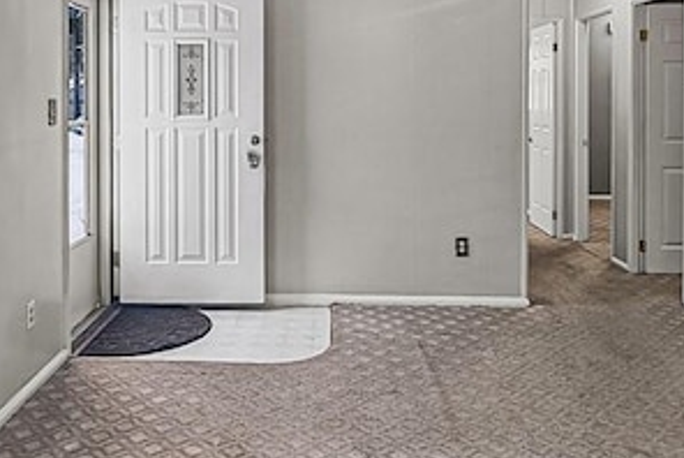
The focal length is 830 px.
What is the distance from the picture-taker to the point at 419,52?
5.14 meters

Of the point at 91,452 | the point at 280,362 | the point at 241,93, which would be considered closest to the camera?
the point at 91,452

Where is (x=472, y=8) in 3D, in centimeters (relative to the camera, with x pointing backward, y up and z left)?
(-512, 136, -79)

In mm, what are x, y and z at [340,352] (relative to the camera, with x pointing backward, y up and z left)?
(-4340, -622, 17)

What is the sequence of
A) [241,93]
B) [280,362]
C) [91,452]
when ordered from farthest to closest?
[241,93], [280,362], [91,452]

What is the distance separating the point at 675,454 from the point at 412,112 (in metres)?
2.63

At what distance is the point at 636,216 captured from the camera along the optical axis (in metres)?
6.29

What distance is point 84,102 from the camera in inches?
189

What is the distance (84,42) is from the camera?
188 inches

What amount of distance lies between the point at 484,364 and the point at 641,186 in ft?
8.83

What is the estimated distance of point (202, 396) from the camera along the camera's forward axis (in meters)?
3.64

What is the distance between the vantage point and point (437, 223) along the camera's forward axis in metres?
5.28

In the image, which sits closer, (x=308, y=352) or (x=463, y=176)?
(x=308, y=352)

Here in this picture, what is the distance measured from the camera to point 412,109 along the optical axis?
5.18m

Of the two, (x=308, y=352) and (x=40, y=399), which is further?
(x=308, y=352)

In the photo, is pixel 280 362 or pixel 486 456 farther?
pixel 280 362

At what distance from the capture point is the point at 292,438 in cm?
325

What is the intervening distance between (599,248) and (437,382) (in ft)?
12.6

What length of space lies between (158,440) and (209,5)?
2708 millimetres

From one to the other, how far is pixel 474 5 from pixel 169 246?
7.81ft

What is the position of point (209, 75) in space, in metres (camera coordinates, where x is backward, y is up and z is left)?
(-4.92, 0.93, 0.81)

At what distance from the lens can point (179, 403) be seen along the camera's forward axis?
356cm

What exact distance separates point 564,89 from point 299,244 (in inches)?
138
